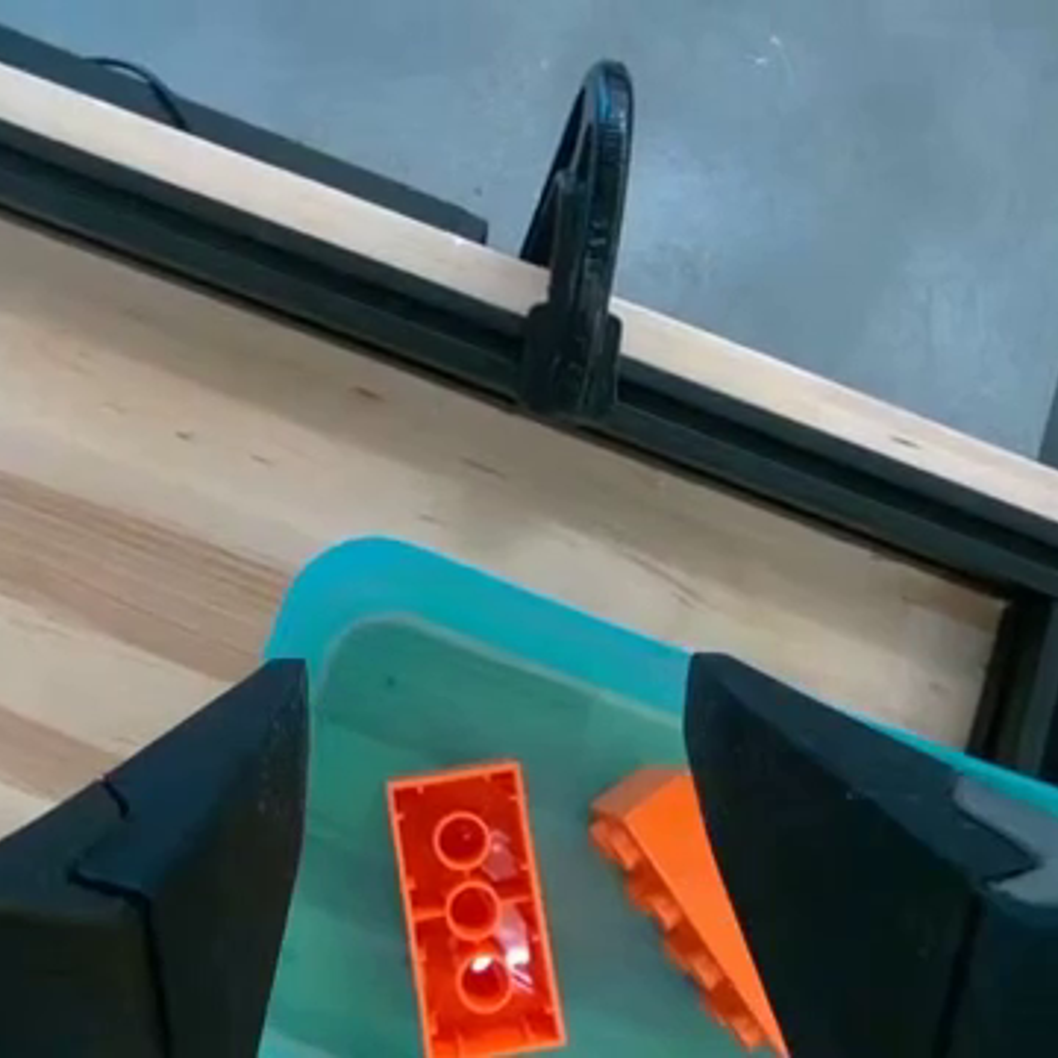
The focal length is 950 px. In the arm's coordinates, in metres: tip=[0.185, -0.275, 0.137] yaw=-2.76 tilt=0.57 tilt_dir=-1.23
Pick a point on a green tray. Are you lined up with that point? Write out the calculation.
Green tray: pixel (401, 630)
Spot straight below the gripper: (443, 715)
Offset right in the picture: about -0.011 m
Offset up in the picture: about 0.023 m
Picture right, in the arm's axes = (cos(yaw), sin(yaw)) = (cos(-2.76), sin(-2.76)) = (-0.928, -0.372)
Picture up, in the arm's axes = (-sin(yaw), cos(yaw)) = (0.372, -0.928)
Move = offset right * picture right + offset up * picture up = -0.011 * (-0.928, -0.372) + 0.023 * (0.372, -0.928) = (0.019, -0.017) m
New position = tip + move = (0.185, -0.275) + (0.019, -0.017) = (0.204, -0.292) m
Length of the move = sqrt(0.019^2 + (-0.017)^2) = 0.025 m
Lined up (within 0.02 m)? 0.025 >= 0.02, so no
